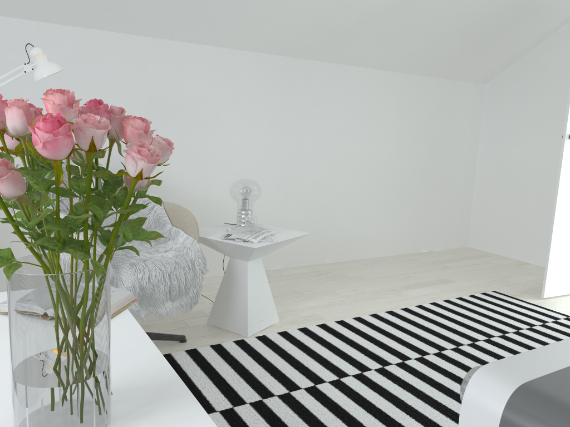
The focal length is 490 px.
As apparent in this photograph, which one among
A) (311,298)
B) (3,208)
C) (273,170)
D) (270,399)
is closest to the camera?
(3,208)

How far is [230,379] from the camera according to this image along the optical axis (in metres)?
2.13

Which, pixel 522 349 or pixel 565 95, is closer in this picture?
pixel 522 349

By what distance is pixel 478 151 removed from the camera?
16.1 feet

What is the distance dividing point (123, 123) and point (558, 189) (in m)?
3.23

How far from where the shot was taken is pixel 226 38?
330 centimetres

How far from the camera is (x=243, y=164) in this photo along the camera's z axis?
3607 millimetres

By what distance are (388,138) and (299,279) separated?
1.52m

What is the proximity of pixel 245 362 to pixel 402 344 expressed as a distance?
0.84 metres

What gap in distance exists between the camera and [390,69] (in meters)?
4.14

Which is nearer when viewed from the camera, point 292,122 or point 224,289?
point 224,289

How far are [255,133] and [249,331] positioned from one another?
159 centimetres

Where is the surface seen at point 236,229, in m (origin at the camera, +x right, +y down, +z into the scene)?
(-0.26, 0.09, 2.64)

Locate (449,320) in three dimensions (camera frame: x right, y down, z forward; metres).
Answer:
(0.98, 0.64, 2.95)

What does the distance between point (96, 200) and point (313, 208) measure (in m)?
3.23

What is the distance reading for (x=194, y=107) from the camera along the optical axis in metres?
3.35

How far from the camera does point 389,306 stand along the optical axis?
3.15m

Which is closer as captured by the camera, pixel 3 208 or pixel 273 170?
pixel 3 208

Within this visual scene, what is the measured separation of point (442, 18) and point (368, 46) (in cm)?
57

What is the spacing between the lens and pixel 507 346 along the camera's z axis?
261cm

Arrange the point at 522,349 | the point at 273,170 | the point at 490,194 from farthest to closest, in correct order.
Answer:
the point at 490,194, the point at 273,170, the point at 522,349

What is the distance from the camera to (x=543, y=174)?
435 cm

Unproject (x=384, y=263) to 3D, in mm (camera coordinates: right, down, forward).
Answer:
(859, 428, 4245)
